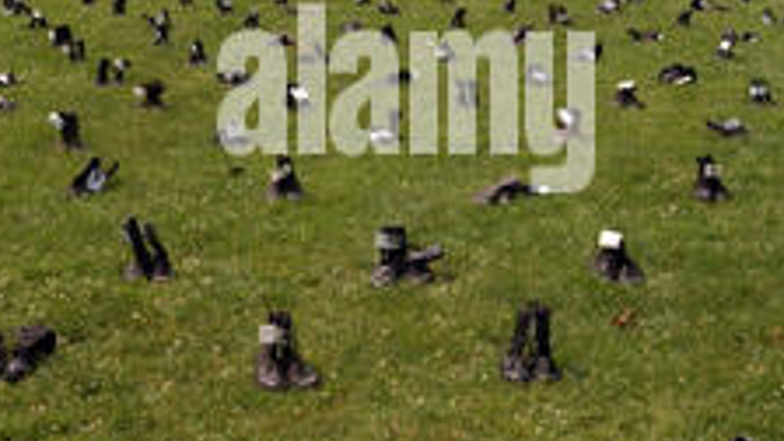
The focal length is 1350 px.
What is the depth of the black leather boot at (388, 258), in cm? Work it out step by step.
Edge pixels: (392, 224), (389, 285)
Physical span ≈ 37.3 cm
Span in pixels = √((392 − 389)² + (285 − 224)²) = 61 px
Depth = focal length × physical span ÷ span in pixels = 1350 × 37.3 ÷ 61 = 825.5 cm
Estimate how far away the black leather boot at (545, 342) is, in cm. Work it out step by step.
Edge pixels: (538, 303), (549, 381)
Physical span ≈ 39.7 cm
Span in pixels = √((549 − 538)² + (381 − 303)²) = 79 px
Depth = focal length × physical span ÷ span in pixels = 1350 × 39.7 ÷ 79 = 678.4 cm
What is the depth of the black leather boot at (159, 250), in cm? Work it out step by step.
Edge pixels: (149, 221), (161, 281)
Physical span ≈ 37.4 cm
Span in pixels = √((161 − 149)² + (281 − 221)²) = 61 px
Depth = focal length × physical span ÷ span in pixels = 1350 × 37.4 ÷ 61 = 827.7 cm
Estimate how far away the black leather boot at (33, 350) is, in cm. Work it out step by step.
Edge pixels: (43, 325), (13, 383)
Physical span ≈ 33.8 cm
Span in pixels = √((43 − 13)² + (383 − 325)²) = 65 px
Depth = focal length × physical span ÷ span in pixels = 1350 × 33.8 ÷ 65 = 702.0 cm
